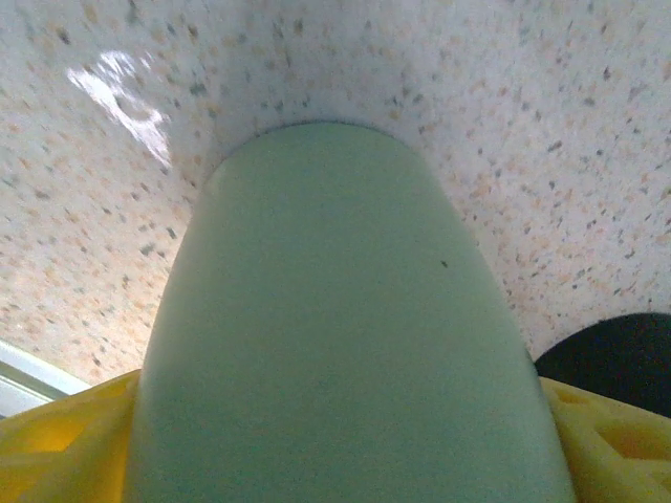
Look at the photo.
I'd like the distance from the camera to the surface at <527, 261>.
14.4 centimetres

Which is at a greater distance from the camera, the surface at <258, 213> or the surface at <80, 235>?
the surface at <80, 235>

From the camera, how far is the surface at <514, 350>?
7.3 centimetres

What's the z-distance of the surface at <453, 476> from the camera?
5.2 centimetres

Measure the straight-line distance from the surface at <514, 350> to the surface at <80, 235>.
12.4 centimetres

how far is the surface at <492, 200> from the surface at <258, 213> in real life
8.0 centimetres

